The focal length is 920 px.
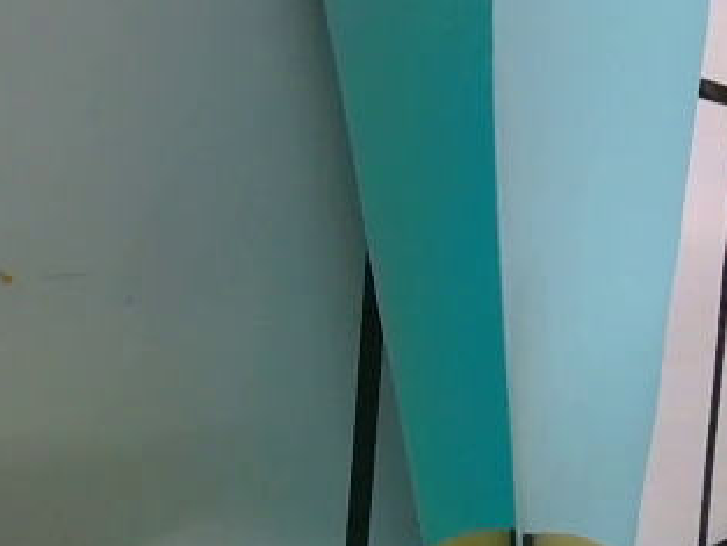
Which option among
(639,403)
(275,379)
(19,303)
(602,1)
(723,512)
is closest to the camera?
(19,303)

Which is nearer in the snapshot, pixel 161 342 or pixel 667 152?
pixel 161 342

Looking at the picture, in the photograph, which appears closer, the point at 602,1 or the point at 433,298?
the point at 433,298

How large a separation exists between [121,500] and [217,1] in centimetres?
5.5

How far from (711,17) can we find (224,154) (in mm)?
113

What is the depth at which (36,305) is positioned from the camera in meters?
0.095

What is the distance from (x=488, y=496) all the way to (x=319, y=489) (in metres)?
0.031

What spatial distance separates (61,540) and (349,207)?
0.050 m

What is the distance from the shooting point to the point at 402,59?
0.119m

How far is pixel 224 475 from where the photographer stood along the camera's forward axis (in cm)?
11.2

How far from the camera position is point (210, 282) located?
108mm

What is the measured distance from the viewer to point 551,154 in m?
0.144

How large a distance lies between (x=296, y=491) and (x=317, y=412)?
1.0 cm

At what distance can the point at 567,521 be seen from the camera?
0.157m

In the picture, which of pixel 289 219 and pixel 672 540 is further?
pixel 672 540

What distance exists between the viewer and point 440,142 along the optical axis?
126 mm

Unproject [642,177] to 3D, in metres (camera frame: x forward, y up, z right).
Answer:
(0.162, 0.017, 0.051)

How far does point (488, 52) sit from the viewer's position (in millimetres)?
130

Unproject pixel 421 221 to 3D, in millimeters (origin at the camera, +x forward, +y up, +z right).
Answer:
(125, 7, 8)

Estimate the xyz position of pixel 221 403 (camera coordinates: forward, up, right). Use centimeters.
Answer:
(11.1, -1.5, -1.6)

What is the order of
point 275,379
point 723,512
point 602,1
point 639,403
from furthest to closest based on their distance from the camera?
point 723,512 → point 639,403 → point 602,1 → point 275,379

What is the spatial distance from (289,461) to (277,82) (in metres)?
0.046

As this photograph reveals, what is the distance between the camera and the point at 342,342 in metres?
0.121
